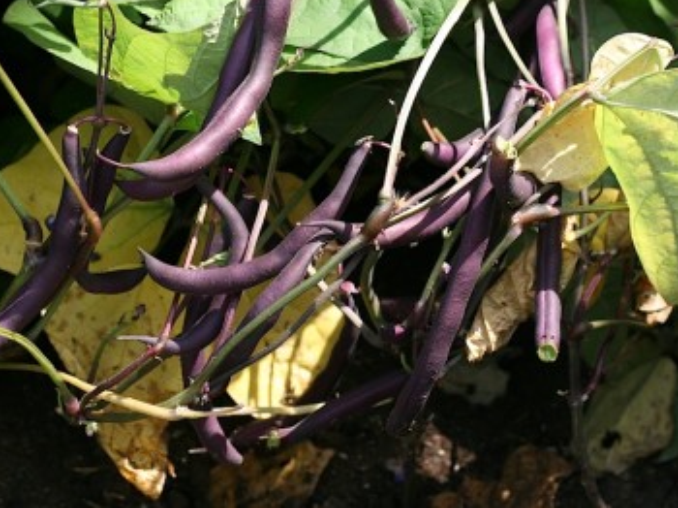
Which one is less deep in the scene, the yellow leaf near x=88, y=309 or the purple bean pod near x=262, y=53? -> The purple bean pod
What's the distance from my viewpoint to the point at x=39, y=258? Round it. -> Roughly 89 centimeters
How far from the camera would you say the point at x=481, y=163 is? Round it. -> Roughly 92 centimeters
